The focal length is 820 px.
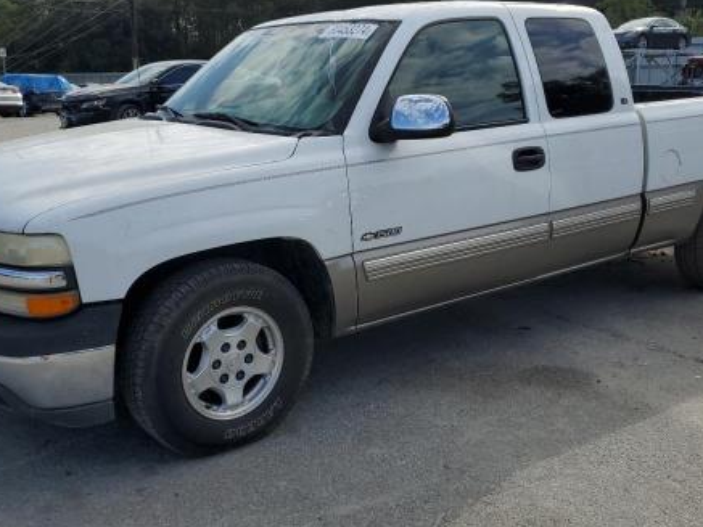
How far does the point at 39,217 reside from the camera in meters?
3.04

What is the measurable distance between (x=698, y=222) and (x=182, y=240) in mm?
3704

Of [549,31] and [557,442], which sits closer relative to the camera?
[557,442]

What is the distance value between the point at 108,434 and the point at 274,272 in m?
1.11

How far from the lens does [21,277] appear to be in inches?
120

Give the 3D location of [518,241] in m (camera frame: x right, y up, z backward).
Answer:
(0.89, 0.12, -4.35)

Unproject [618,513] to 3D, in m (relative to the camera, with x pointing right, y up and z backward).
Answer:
(0.99, -0.93, -3.08)

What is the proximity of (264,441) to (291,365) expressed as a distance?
36 centimetres

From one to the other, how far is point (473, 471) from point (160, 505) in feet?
4.11

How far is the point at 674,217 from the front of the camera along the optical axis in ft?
17.1

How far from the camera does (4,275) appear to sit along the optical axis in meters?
3.10

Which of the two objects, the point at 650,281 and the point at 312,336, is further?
the point at 650,281

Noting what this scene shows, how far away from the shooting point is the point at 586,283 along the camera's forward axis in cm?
607

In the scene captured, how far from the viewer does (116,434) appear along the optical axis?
151 inches

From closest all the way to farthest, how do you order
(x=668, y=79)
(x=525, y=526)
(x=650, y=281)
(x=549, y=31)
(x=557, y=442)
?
(x=525, y=526) → (x=557, y=442) → (x=549, y=31) → (x=650, y=281) → (x=668, y=79)

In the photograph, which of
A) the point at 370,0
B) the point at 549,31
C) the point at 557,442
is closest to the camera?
the point at 557,442

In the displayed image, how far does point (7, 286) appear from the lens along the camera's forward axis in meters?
3.11

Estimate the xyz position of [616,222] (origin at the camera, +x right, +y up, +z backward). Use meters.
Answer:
(1.57, 0.24, -4.83)

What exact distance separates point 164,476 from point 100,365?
1.93 feet

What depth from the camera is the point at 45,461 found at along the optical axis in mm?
3582

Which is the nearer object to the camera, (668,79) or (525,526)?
(525,526)

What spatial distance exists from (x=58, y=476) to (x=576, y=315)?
333cm

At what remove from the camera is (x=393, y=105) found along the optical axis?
377 cm
